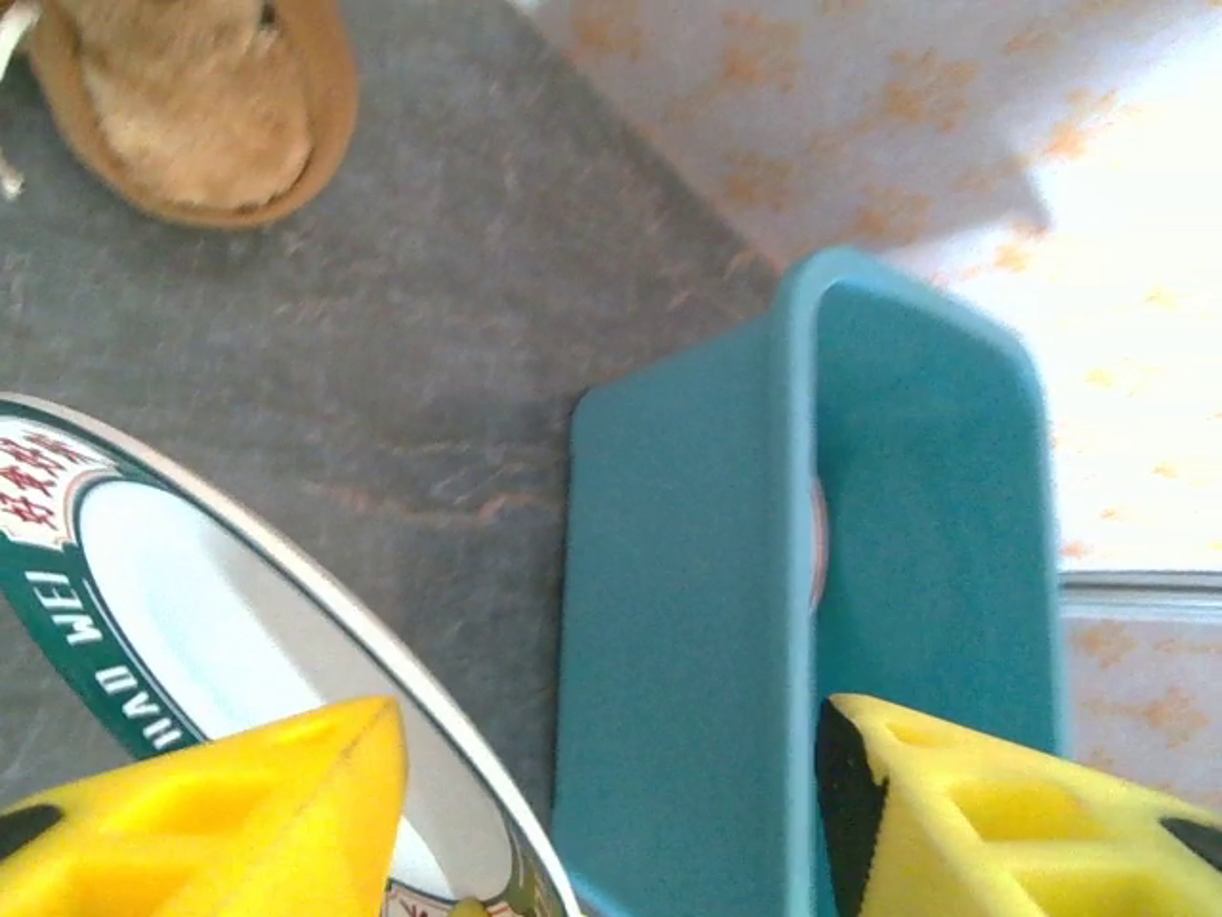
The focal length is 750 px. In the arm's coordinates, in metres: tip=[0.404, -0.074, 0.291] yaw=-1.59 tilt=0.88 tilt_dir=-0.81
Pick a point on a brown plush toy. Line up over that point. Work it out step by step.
Brown plush toy: pixel (189, 96)
Where the gripper would land: (179, 612)
Gap right in the picture: about -0.019 m
Gap up in the picture: about 0.186 m
Picture right, in the arm's axes = (cos(yaw), sin(yaw)) = (cos(-1.59), sin(-1.59)) = (-0.019, -1.000)
Picture up, in the arm's axes = (-sin(yaw), cos(yaw)) = (1.000, -0.019)
Move = gap right * picture right + gap up * picture up = -0.019 * (-0.019, -1.000) + 0.186 * (1.000, -0.019) = (0.186, 0.015) m
Goal = tip + move = (0.404, -0.074) + (0.186, 0.015) = (0.590, -0.059) m
Length of the move = sqrt(0.186^2 + 0.015^2) = 0.187 m
Lined up before moving (within 0.02 m)? 0.187 >= 0.02, so no
